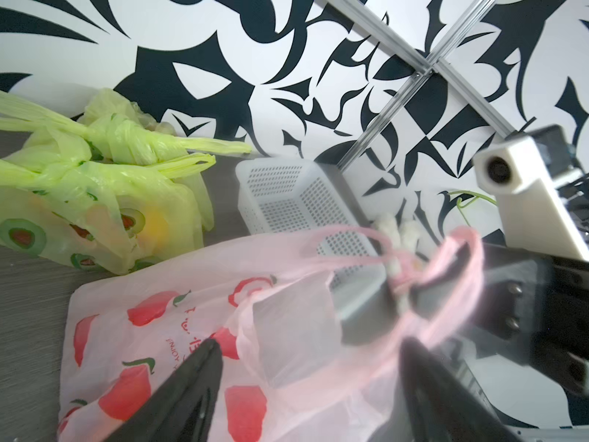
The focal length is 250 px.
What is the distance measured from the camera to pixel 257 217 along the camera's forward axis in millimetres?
463

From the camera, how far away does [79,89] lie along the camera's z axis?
44.3 centimetres

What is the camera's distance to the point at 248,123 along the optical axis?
2.159 feet

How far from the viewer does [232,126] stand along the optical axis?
64.4 centimetres

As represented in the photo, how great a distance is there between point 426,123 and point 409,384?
852 mm

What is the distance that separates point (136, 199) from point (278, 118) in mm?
474

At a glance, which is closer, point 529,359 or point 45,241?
point 529,359

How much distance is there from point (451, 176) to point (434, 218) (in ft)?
0.425

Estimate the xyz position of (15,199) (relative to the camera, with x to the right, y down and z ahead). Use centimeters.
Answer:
(-31.4, -2.4, 29.3)

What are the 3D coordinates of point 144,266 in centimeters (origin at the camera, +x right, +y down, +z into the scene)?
(-22.1, 6.2, 37.9)

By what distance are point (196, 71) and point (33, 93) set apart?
26.0cm

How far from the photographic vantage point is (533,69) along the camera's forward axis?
21.97 inches

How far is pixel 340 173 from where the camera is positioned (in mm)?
977

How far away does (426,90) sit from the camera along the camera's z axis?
755 millimetres

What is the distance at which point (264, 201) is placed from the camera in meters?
0.634

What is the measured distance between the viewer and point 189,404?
72 millimetres

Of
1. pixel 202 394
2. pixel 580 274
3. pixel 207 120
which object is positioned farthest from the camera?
pixel 207 120

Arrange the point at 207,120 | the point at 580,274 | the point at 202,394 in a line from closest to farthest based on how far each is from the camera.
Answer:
the point at 202,394 < the point at 580,274 < the point at 207,120

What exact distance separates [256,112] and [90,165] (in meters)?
0.441

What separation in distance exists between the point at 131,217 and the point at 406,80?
0.837m

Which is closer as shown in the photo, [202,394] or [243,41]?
[202,394]

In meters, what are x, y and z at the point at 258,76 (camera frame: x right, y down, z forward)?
(-0.081, -0.313, 0.563)

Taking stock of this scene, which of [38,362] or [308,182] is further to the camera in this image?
[308,182]
